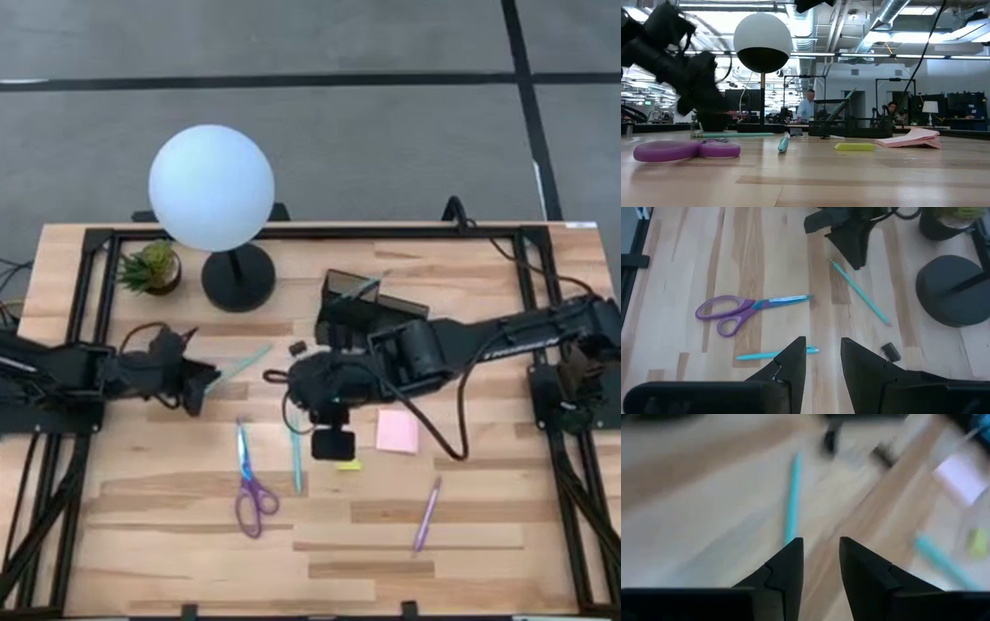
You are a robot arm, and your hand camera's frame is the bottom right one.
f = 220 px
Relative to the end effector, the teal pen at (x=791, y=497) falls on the left.
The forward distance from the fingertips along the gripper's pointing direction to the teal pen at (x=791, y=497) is 8 centimeters.
